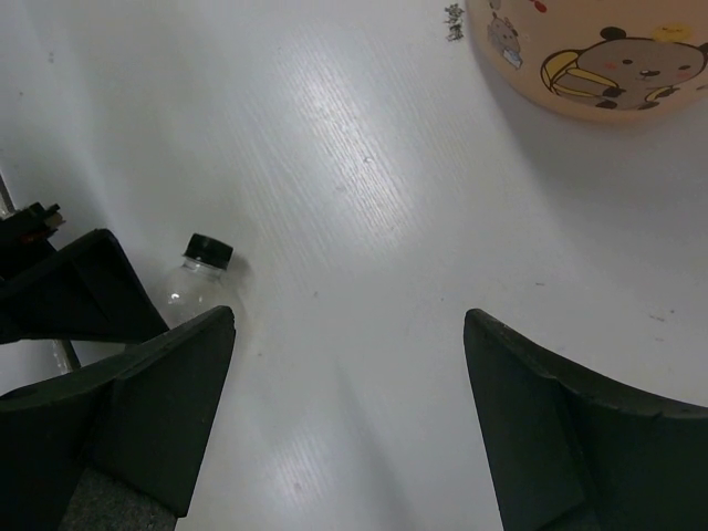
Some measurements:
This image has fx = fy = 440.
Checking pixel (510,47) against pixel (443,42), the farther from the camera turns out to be pixel (443,42).
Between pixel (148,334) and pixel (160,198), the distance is 5 inches.
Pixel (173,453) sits 4 inches from the camera.
